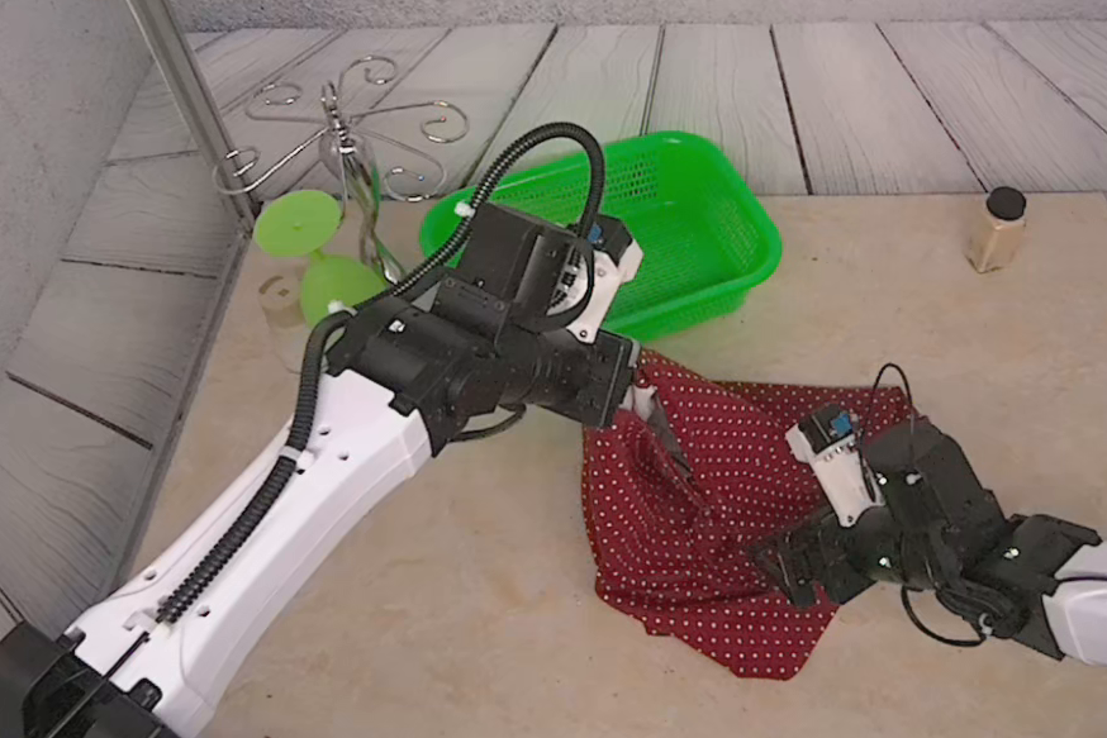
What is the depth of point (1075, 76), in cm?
113.6
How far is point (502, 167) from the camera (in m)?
0.591
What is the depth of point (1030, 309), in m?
1.128
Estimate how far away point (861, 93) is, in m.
1.156
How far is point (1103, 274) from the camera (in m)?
1.170
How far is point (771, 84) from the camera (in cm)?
114.3
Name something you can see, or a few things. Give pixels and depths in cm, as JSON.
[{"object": "small clear glass cup", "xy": [281, 304], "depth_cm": 99.9}, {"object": "small spice jar black lid", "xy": [991, 250], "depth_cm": 112.4}]
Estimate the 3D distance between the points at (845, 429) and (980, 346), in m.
0.423
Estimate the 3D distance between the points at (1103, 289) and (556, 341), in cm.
78.2
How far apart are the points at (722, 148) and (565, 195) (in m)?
0.208
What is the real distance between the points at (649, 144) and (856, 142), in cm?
26.4
